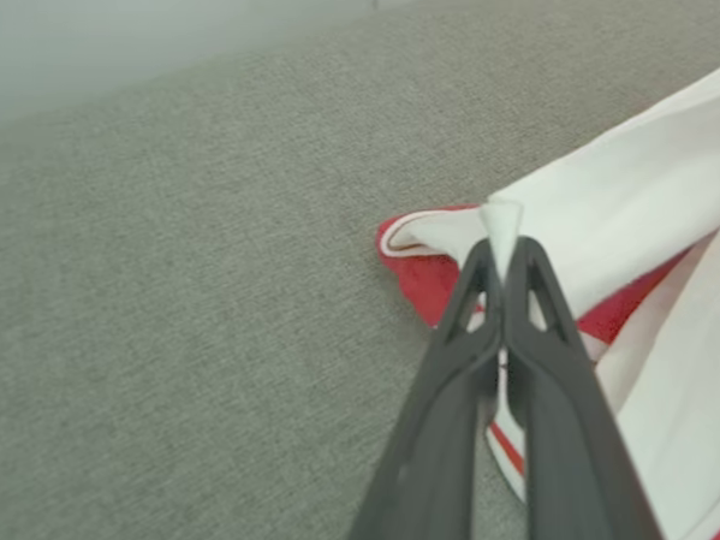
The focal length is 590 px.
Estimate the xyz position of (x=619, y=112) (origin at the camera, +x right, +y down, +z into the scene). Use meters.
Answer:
(0.111, -0.067, 0.236)

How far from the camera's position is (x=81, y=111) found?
0.28 metres

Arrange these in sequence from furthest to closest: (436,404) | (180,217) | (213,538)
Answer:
(180,217) → (213,538) → (436,404)

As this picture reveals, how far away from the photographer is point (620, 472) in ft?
0.20

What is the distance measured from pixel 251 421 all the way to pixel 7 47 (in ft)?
1.04

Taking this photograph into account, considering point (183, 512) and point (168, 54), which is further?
point (168, 54)

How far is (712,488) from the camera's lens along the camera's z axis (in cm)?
13.9

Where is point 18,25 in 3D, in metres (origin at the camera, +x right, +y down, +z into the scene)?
(-0.195, -0.142, 0.372)

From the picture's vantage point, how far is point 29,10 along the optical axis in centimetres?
36.7

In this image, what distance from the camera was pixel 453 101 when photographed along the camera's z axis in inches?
9.84

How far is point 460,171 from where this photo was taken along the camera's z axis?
223mm

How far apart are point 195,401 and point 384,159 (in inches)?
4.16

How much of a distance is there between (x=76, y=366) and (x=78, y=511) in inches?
1.62

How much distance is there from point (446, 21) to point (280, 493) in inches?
9.18

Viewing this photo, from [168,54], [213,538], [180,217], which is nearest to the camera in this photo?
[213,538]

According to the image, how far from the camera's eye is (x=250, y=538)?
16.2 cm

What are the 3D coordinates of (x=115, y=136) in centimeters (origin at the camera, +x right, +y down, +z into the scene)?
(-9.6, -5.4, 25.8)

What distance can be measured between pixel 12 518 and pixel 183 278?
0.07 metres

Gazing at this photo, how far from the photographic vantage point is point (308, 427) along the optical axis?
0.17m

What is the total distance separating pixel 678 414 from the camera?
0.15 m

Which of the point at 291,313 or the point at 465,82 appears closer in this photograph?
the point at 291,313

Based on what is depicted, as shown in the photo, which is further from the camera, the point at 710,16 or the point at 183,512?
the point at 710,16

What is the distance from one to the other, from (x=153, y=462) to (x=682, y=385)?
0.14 metres
